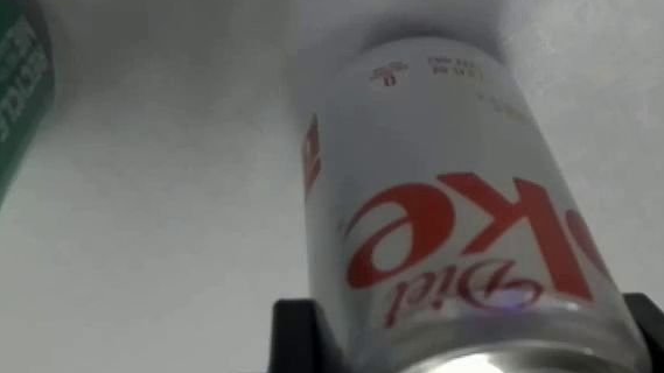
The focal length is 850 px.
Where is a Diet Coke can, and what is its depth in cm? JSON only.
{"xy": [476, 314], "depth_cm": 12.9}
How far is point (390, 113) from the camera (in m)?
0.176
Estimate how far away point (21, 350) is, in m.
0.270
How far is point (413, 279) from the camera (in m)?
0.138
